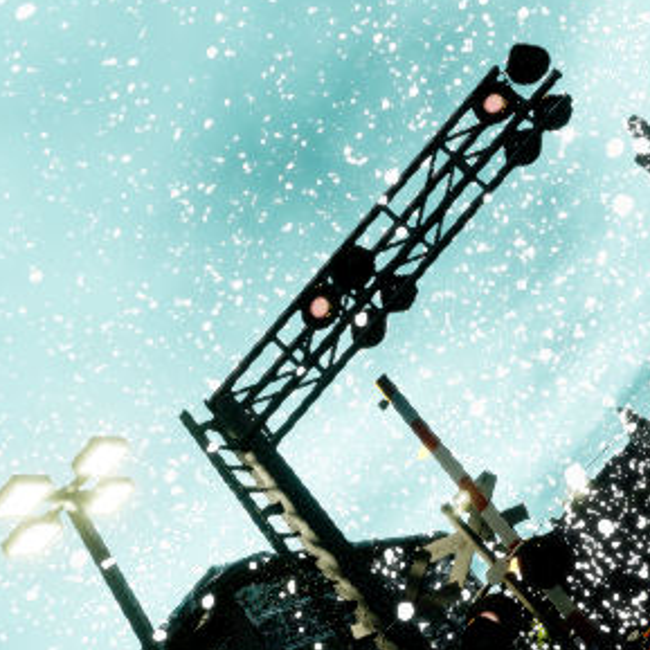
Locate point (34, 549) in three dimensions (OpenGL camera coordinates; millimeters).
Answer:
(-4752, -3725, -14085)

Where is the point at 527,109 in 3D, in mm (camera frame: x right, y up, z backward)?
(3179, 3386, -10567)

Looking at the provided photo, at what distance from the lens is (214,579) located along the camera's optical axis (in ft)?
101

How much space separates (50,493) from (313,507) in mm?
4710

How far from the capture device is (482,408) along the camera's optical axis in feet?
25.2

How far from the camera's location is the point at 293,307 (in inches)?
474

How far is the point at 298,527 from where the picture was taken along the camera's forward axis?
12100mm

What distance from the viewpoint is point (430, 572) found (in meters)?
46.8

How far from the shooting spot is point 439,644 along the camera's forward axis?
39895 millimetres

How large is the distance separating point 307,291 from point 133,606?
5580 mm

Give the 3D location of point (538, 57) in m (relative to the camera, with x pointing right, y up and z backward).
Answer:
(3.28, 4.11, -10.25)

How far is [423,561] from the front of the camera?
11.1 m

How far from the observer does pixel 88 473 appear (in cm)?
1353

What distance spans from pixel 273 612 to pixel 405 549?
12.5 m

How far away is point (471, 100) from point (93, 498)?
9.60 metres

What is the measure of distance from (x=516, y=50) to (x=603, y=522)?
22.5ft

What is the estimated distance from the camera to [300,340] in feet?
42.0
